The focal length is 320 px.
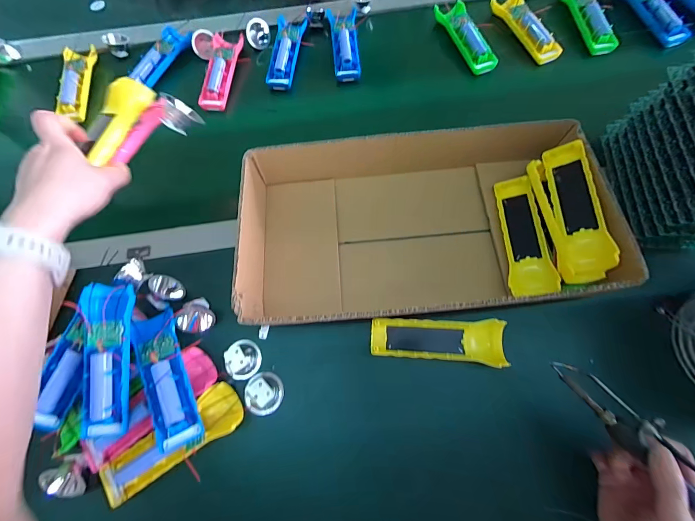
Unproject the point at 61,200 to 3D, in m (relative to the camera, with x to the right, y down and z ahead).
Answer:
(-0.256, -0.053, 0.289)

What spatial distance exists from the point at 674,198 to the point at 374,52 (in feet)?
1.807

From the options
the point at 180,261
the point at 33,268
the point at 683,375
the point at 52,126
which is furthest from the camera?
the point at 180,261

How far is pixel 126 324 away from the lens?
0.351 m

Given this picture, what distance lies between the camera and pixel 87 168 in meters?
0.318

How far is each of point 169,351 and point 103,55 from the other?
23.22 inches

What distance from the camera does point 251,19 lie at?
1.849ft

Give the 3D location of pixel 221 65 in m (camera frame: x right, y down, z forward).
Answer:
(-0.215, -0.333, 0.550)

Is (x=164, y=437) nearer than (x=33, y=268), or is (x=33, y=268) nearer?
(x=33, y=268)

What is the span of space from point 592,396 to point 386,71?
0.630 meters

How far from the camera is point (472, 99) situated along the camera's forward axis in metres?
0.540

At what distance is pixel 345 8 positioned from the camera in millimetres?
577

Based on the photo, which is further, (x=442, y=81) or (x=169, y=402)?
(x=442, y=81)

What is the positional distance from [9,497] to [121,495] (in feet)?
0.517

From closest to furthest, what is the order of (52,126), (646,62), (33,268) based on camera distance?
(33,268), (52,126), (646,62)

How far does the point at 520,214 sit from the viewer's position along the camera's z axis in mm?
419

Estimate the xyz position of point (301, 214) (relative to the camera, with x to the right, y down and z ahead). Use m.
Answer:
(-0.066, -0.065, 0.457)

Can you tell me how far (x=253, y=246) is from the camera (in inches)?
15.88

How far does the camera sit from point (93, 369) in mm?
330

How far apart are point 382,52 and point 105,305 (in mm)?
638

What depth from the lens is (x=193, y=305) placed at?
403 mm

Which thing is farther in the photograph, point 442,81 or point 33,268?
point 442,81

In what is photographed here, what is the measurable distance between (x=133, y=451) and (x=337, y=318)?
0.876ft
